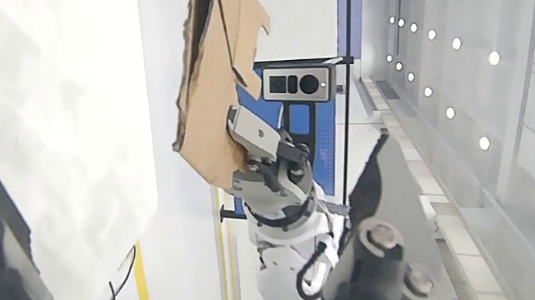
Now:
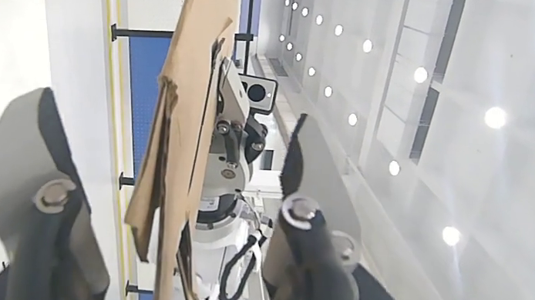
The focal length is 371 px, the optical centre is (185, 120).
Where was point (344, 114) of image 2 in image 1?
[474, 137]
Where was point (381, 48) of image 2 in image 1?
[512, 60]
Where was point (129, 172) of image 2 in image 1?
[230, 205]
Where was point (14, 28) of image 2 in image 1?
[111, 67]
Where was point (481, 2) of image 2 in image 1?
out of view
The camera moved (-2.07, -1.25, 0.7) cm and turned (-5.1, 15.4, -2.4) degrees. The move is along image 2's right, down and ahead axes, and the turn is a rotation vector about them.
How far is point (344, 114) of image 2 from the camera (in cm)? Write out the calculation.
Match in image 1: (474, 137)
Lens distortion: too large to triangulate
Depth by eye ≈ 681.4 cm
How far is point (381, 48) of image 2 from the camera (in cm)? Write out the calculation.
Match in image 1: (512, 60)
Lens distortion: too large to triangulate
Depth by eye ≈ 597.6 cm
